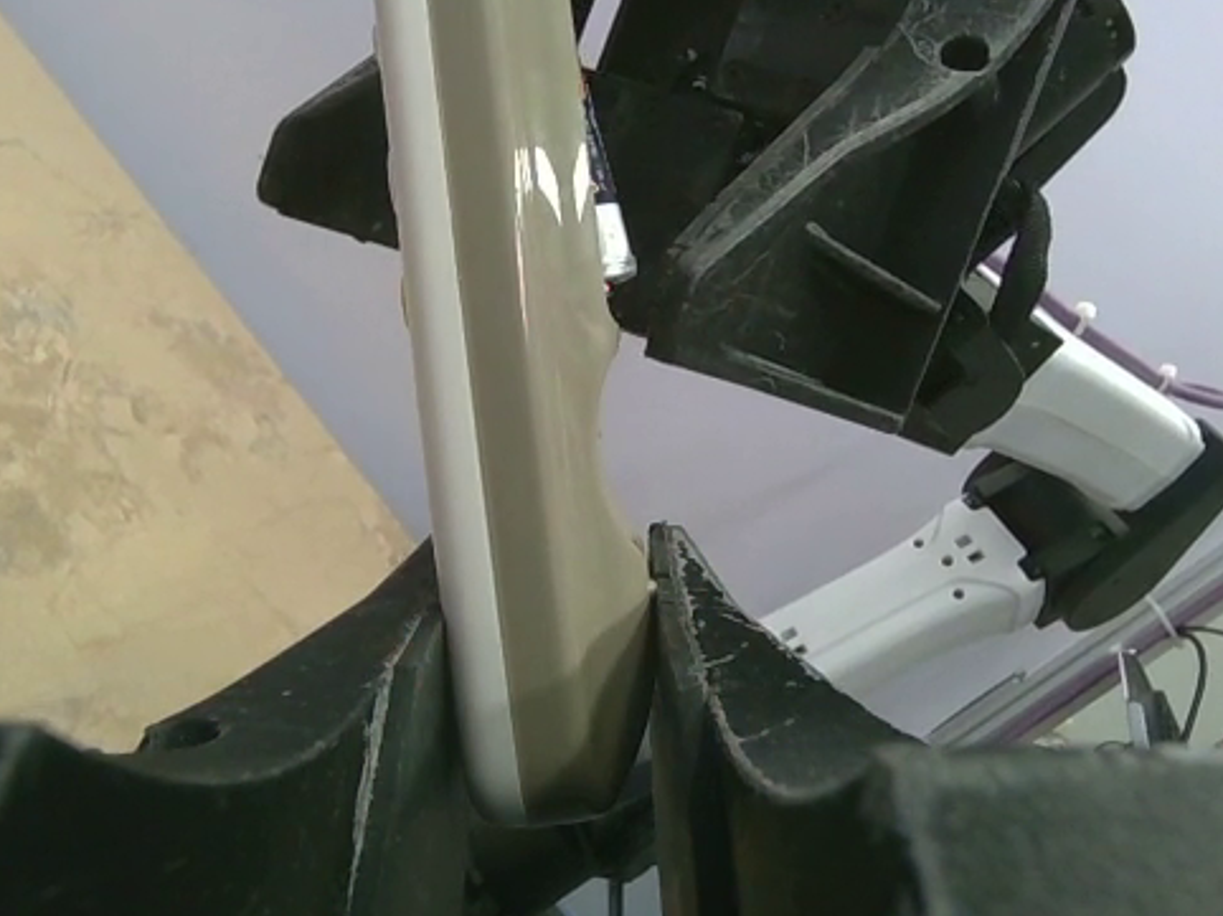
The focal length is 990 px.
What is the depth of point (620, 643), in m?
0.108
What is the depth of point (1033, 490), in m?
0.510
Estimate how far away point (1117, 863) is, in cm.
3.1
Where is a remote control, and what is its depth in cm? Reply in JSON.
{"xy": [521, 402], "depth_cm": 10.1}
